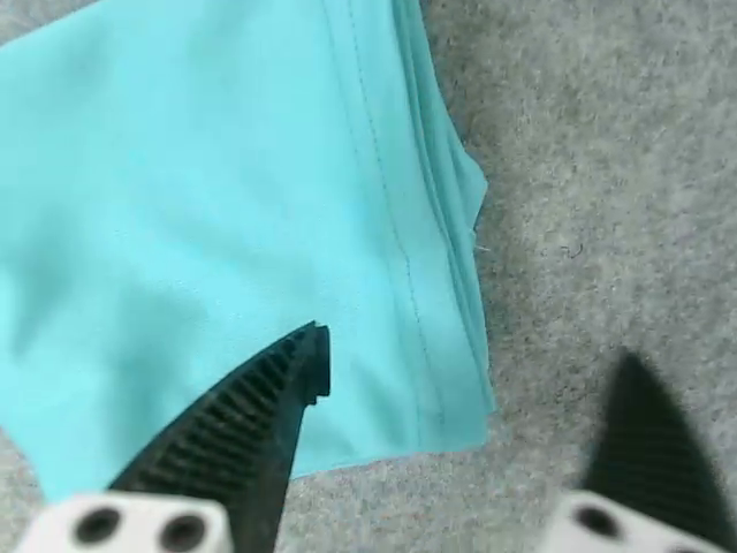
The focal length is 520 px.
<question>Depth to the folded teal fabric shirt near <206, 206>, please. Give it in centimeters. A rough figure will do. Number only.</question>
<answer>16</answer>
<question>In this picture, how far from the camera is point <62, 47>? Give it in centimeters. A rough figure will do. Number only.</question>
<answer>15</answer>
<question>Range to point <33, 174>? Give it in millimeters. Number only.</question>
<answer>161</answer>
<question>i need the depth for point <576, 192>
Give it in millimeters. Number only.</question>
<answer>165</answer>
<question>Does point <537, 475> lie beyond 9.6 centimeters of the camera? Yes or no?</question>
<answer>yes</answer>
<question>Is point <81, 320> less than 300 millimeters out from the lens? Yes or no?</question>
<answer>yes</answer>
